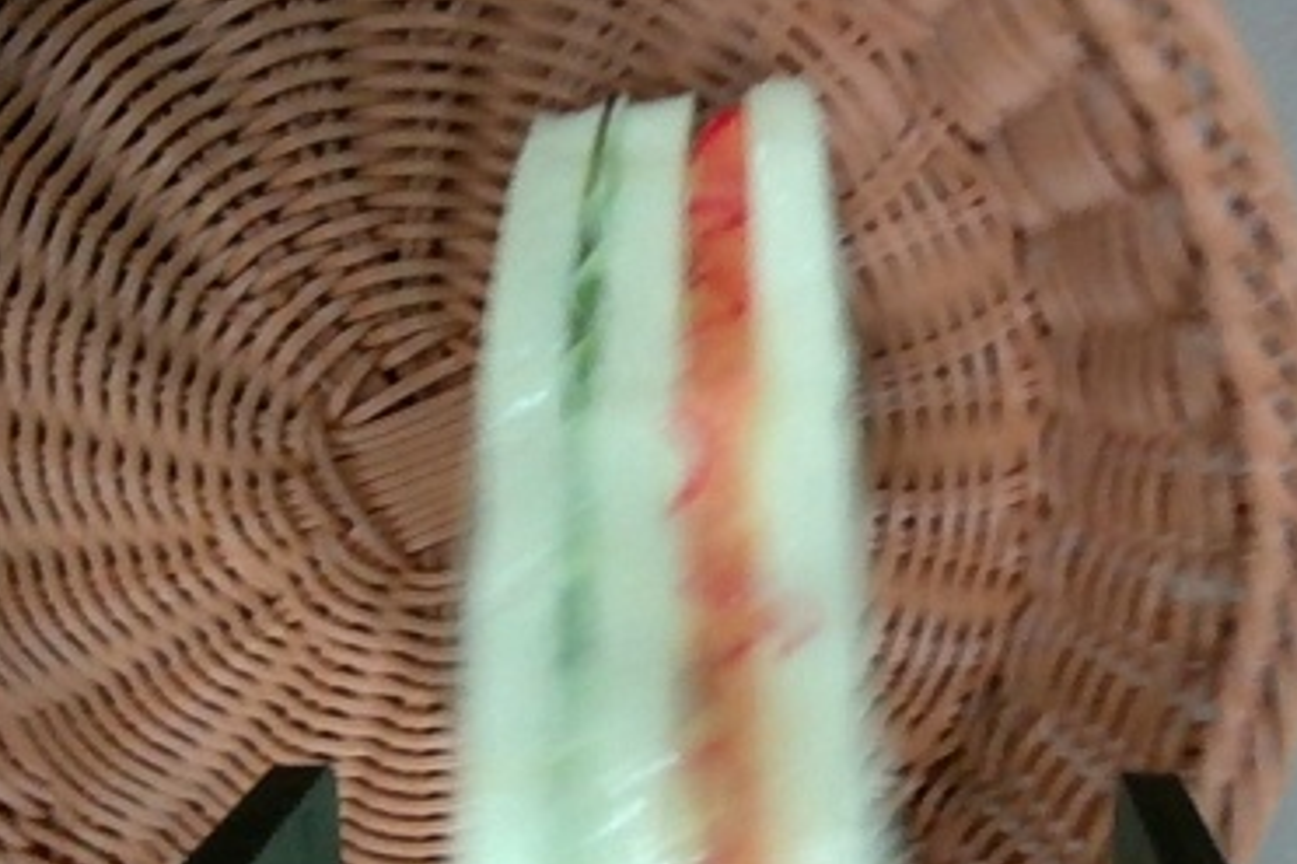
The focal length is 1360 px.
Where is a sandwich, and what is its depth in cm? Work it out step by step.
Location: (676, 645)
Endpoints: (463, 605), (868, 605)
Apparent size = 868 - 463 = 405 px
True size ~ 5.2 cm
Depth = focal length * true size / apparent size = 1360 * 5.2 / 405 = 17.5 cm
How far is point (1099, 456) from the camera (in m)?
0.234
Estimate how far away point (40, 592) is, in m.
0.246
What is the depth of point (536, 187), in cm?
20.5
